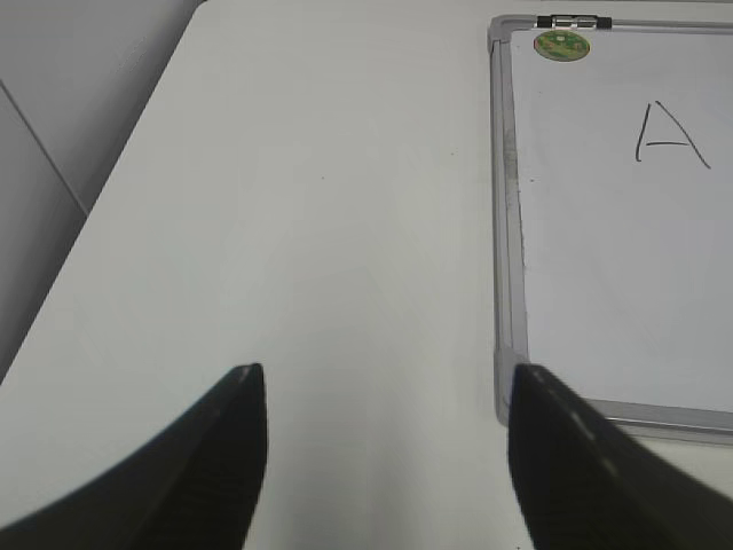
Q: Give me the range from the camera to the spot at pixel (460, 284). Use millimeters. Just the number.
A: 416
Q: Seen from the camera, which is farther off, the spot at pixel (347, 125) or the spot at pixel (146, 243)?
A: spot at pixel (347, 125)
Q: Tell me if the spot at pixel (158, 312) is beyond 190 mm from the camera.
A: yep
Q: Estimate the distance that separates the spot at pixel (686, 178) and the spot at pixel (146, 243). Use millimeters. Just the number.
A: 442
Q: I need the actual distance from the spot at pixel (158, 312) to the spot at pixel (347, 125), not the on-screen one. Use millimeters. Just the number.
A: 245
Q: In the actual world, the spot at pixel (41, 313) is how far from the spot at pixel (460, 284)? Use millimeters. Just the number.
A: 308
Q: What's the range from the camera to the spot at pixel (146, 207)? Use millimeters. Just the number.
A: 478
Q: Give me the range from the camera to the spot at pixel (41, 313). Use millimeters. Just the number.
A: 416
